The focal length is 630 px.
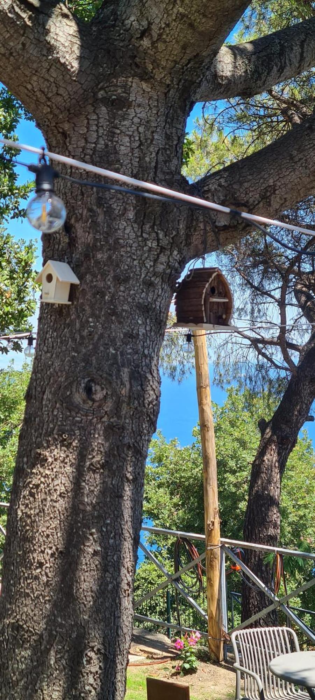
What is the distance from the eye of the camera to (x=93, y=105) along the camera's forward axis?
242 cm

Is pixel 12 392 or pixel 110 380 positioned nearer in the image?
pixel 110 380

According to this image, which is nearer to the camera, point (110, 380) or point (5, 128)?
point (110, 380)

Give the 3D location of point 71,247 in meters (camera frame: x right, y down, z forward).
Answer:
(-0.33, -0.39, 2.38)

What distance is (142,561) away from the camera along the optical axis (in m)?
15.8

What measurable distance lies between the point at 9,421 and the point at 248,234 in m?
9.89

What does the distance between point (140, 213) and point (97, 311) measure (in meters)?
0.42

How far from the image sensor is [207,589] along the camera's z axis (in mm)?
5355

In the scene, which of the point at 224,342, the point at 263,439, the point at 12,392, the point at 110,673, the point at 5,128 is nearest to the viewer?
the point at 110,673

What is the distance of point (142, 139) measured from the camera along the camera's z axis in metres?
2.44

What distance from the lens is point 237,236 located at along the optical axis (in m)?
2.76

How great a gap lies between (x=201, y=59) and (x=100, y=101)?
1.47 ft

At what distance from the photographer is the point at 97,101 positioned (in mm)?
2414

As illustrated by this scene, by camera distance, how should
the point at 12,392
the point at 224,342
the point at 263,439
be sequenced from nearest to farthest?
1. the point at 263,439
2. the point at 224,342
3. the point at 12,392

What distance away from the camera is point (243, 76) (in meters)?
3.16

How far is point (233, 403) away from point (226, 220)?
13406 millimetres

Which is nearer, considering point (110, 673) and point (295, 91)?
point (110, 673)

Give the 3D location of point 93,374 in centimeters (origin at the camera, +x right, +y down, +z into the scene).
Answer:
(-22, 8, 220)

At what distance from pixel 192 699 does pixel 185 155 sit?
13.6ft

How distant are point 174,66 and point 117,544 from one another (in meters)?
1.81

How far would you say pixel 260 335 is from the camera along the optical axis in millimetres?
7938

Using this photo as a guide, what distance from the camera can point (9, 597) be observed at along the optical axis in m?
2.14

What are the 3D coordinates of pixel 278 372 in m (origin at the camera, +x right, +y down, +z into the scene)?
(1.61, 0.31, 8.39)
